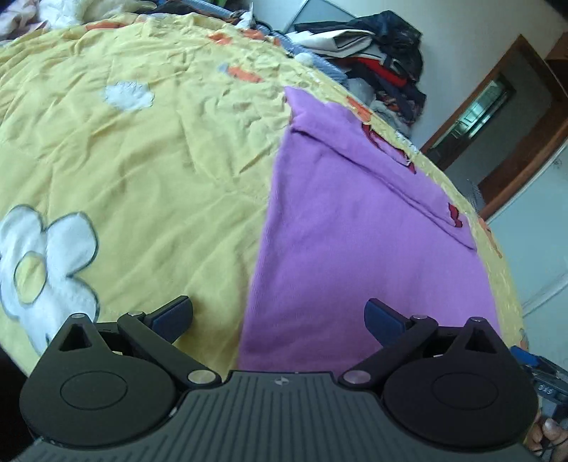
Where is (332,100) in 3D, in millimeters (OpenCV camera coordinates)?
(121, -321, 553)

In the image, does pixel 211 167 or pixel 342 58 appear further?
pixel 342 58

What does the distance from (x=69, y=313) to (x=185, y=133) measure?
0.620 feet

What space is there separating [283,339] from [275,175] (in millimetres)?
157

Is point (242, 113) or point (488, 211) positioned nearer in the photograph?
point (242, 113)

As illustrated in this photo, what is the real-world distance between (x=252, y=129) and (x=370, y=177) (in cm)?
19.1

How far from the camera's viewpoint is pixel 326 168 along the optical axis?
31.4 cm

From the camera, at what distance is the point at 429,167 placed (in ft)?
2.207

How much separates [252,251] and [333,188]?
0.148 metres

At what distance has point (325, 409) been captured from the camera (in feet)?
0.159

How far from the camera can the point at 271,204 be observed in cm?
22.3

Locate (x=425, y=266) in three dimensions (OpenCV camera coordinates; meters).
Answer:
(0.186, 0.037, 0.302)

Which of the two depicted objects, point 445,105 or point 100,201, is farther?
point 445,105

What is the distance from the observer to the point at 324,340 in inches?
6.71

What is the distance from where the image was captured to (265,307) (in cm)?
16.5

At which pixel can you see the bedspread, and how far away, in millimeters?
(142, 160), 183 millimeters

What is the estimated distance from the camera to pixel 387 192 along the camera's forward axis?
377 millimetres

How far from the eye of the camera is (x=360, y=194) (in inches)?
12.59
